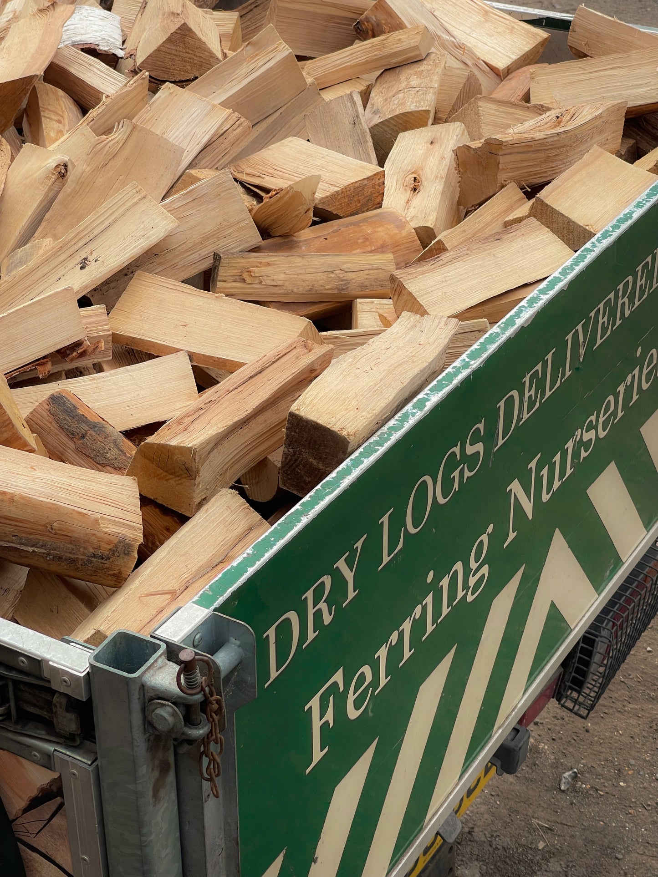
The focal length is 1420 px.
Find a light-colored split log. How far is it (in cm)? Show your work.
Pixel: (202, 324)
Endpoints: (112, 311), (318, 340)
Apparent size = √((318 - 112)² + (340 - 311)²) = 208 px
Real size ≈ 23.0 cm
Distance from the camera = focal length · real size / apparent size = 1420 · 23.0 / 208 = 157.0 cm
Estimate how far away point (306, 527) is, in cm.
111.1
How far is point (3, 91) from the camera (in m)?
1.82
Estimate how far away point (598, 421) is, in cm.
151.4
